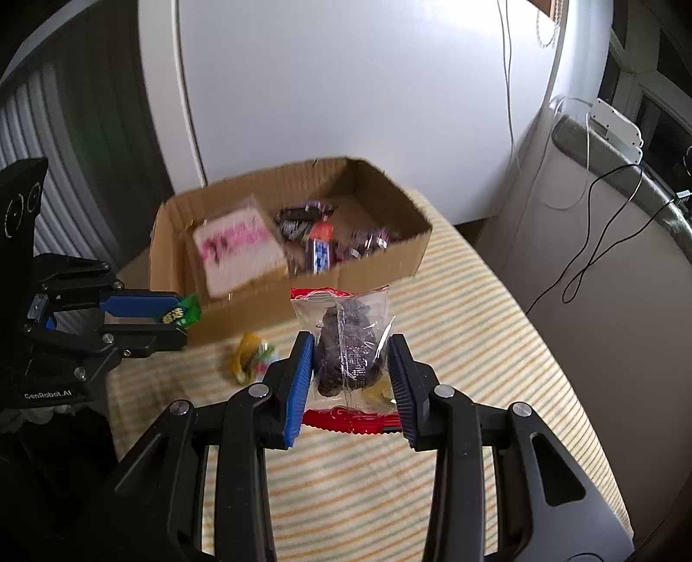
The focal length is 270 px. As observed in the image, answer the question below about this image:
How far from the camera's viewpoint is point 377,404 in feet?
0.344

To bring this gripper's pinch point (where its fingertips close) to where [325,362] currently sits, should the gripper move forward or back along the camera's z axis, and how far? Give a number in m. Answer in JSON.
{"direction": "back", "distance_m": 0.022}

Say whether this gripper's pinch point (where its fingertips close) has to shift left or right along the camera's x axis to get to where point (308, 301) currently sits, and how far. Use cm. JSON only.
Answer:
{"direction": "left", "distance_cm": 2.1}

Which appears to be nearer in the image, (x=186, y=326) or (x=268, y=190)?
(x=186, y=326)

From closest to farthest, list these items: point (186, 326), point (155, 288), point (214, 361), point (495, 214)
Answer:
point (186, 326) → point (155, 288) → point (214, 361) → point (495, 214)

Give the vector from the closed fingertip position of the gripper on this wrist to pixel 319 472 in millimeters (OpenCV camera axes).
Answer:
(-21, 109, 23)

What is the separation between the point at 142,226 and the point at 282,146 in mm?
318

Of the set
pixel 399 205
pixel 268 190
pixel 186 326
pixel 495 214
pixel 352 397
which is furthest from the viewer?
pixel 495 214

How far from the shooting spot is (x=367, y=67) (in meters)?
0.248

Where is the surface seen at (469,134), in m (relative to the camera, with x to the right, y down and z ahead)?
(0.208, -0.236, 0.378)

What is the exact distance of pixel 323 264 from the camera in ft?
0.819

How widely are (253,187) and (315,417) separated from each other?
0.897ft

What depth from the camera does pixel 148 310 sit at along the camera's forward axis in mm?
137

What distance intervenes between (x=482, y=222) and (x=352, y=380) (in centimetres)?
66.7

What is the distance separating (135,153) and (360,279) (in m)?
0.410

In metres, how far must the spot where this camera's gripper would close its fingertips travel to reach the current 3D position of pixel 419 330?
0.128

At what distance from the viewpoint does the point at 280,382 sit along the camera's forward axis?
0.082m

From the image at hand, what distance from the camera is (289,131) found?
0.923 feet

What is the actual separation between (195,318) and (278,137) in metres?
0.238

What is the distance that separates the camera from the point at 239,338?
0.220 m

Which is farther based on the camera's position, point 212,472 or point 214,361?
point 214,361

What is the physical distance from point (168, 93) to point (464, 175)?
48.7 cm

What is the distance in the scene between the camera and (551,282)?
471 mm

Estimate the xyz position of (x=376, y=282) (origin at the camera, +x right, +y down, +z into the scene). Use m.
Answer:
(0.028, 0.009, 0.253)

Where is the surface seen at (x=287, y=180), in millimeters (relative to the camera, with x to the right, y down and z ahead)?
(-75, -114, 312)

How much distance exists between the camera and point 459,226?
644 mm

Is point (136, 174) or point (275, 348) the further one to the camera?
point (136, 174)
